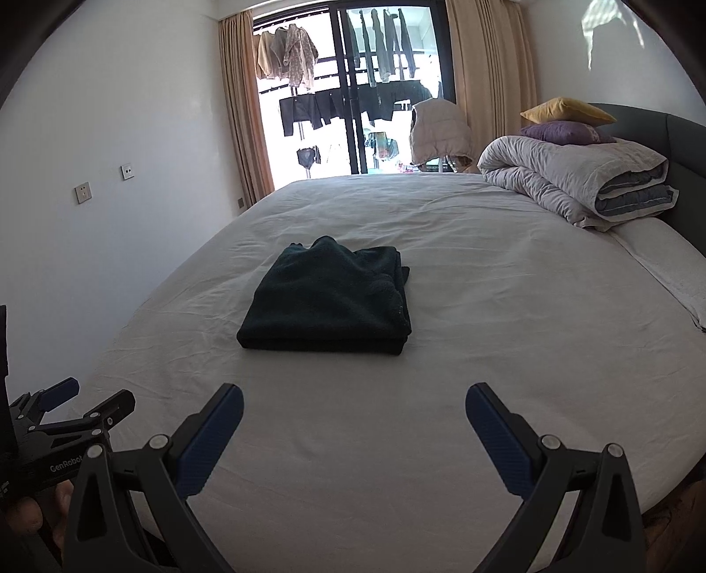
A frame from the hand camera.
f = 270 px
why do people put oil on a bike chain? it cuts down friction and helps keep the chain from rusting.
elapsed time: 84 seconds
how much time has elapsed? 84 seconds have elapsed.
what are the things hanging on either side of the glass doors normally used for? blocking light and giving privacy
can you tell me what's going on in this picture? a dark folded piece of clothing sits on a bed in front of a gripper's jaws, with pillows and a folded quilt to the right and laundry hanging beyond the glass doors.
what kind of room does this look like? it looks like a bedroom with a big bed in it.
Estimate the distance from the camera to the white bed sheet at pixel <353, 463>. The white bed sheet at pixel <353, 463> sits about 226 mm away.
